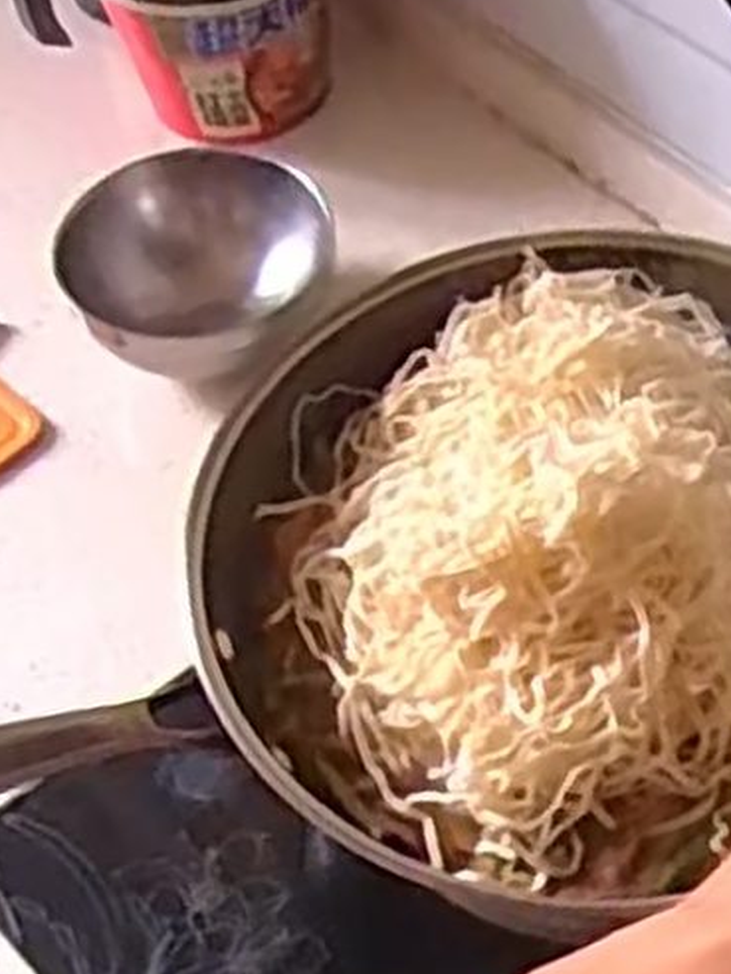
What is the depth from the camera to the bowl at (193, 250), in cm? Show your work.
Edge pixels: (52, 264), (334, 264)
Physical size parallel to the image plane ~ 15.2 cm
Size in pixels = 334 - 52 = 282 px
Focal length ~ 1480 px
Depth = focal length * physical size / size in pixels = 1480 * 15.2 / 282 = 79.8 cm
